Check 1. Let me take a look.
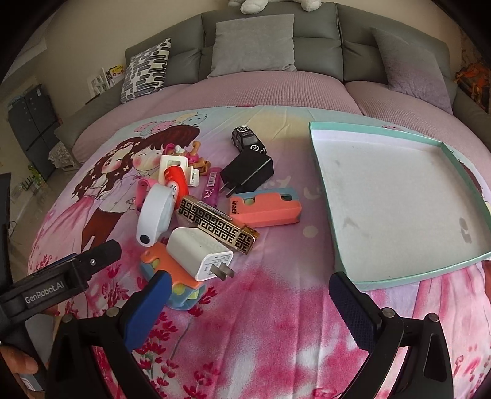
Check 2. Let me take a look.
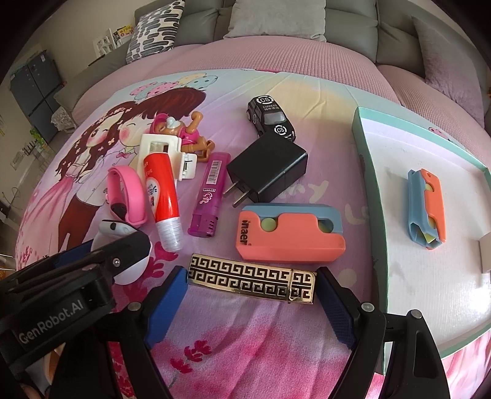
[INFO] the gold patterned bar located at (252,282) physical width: 19 mm.
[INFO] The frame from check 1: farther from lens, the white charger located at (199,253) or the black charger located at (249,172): The black charger.
